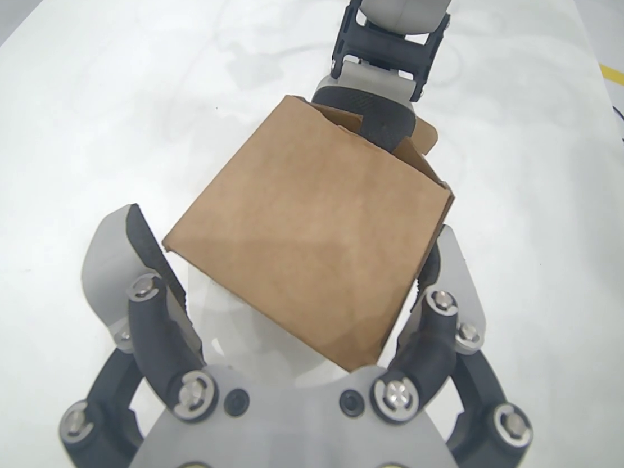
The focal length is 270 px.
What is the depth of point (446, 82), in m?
0.24
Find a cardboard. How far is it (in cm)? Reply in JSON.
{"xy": [317, 226], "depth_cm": 9.5}
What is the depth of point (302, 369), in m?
0.15
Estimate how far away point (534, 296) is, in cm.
17.8
